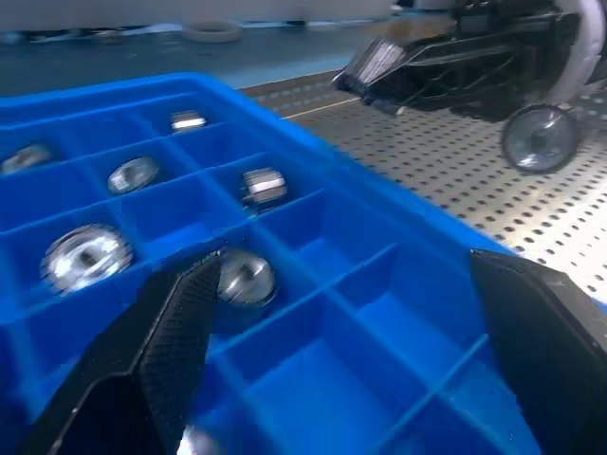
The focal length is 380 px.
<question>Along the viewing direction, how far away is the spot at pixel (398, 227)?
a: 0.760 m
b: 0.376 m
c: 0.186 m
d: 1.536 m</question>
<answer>c</answer>
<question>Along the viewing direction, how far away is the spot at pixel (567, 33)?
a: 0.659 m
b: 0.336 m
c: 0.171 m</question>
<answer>c</answer>
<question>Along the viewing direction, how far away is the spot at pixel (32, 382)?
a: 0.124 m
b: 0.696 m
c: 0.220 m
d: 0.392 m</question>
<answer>a</answer>
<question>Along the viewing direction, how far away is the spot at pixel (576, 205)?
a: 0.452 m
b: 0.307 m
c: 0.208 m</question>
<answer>b</answer>
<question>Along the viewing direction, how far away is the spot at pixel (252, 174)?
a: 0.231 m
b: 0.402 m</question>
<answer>a</answer>
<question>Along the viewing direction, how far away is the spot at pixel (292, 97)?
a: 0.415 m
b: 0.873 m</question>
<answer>a</answer>
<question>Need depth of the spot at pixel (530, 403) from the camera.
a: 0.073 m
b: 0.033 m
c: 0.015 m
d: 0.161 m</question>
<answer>a</answer>
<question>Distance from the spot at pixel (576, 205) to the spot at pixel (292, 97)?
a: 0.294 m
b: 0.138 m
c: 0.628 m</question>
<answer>a</answer>
